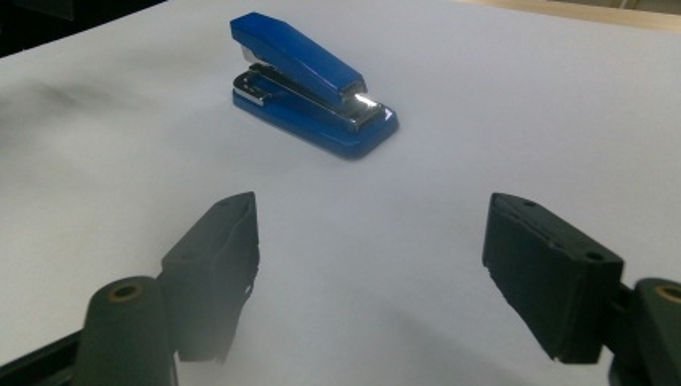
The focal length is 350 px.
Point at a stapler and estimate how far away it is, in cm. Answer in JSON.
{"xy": [299, 89], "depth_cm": 23.4}
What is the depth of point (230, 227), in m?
0.078
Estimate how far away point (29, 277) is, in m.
0.180
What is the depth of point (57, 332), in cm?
15.6
